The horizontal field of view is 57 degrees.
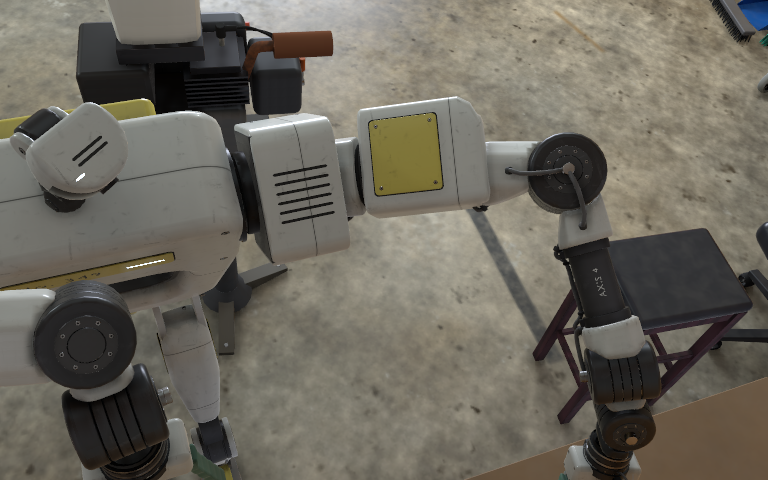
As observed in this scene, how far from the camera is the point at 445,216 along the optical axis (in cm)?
277.4

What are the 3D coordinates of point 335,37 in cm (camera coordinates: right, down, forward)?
(-22.9, -95.6, 334.6)

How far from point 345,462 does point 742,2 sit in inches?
131.12

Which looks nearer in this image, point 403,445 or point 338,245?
point 338,245

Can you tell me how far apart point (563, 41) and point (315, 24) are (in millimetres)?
1226

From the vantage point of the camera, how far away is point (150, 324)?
92.98 inches

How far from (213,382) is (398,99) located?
1913 mm

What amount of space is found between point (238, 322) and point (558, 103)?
1.784 meters

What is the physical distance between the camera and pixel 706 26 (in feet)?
12.233

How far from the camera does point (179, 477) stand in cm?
208.0

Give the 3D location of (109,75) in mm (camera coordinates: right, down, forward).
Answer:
(-582, -349, 1503)

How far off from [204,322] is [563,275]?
158.1cm

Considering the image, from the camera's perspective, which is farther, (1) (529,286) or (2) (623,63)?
(2) (623,63)

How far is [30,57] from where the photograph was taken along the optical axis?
3045mm

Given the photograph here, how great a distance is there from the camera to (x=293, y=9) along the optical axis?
3.436m

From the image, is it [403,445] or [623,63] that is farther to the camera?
[623,63]

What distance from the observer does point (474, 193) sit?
94.3 centimetres

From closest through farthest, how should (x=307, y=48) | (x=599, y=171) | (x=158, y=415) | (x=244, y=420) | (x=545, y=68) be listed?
(x=158, y=415)
(x=599, y=171)
(x=307, y=48)
(x=244, y=420)
(x=545, y=68)

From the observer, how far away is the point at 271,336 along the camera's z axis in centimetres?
238.4

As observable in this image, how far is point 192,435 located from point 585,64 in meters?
2.644

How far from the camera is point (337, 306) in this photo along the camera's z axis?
8.138 feet

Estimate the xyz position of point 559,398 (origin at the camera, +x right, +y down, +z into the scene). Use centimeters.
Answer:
(58.5, 52.8, 236.4)

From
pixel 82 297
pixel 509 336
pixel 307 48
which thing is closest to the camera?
pixel 82 297
